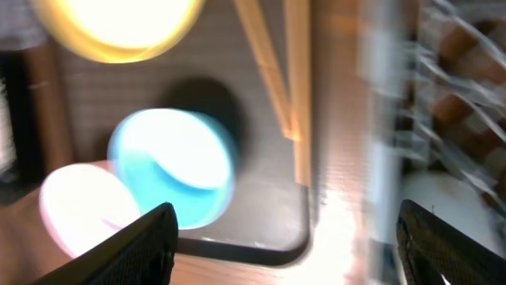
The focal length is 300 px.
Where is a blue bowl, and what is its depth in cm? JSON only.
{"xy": [169, 180], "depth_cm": 32.2}
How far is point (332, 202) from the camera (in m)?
0.296
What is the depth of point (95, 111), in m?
0.337
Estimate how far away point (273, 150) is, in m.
0.297
